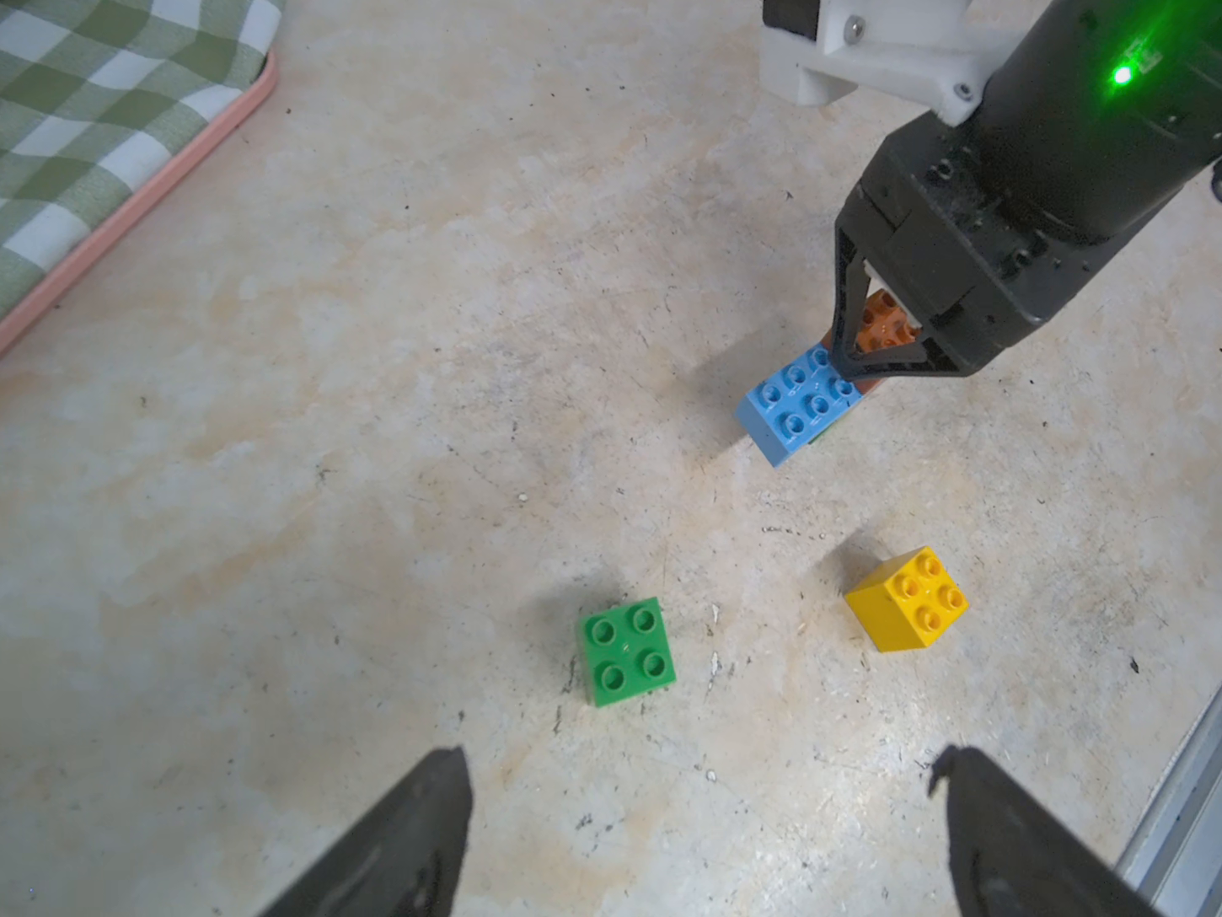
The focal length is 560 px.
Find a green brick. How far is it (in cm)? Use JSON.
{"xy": [621, 637], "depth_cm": 21.6}
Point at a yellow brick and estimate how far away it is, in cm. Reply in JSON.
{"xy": [908, 602], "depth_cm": 25.2}
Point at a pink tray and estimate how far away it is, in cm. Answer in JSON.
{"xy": [42, 297], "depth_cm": 22.8}
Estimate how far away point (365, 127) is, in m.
0.306
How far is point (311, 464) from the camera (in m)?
0.243
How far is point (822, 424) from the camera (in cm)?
25.0
